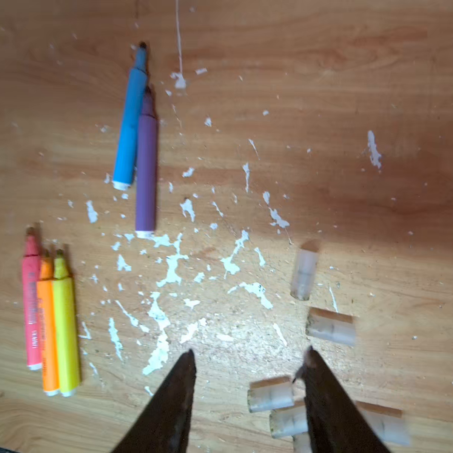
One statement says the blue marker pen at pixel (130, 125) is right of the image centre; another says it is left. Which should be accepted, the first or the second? the second
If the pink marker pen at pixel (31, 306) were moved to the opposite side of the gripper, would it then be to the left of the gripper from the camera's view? no
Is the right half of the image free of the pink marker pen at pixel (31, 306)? yes
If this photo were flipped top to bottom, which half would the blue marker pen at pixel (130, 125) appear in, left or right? left
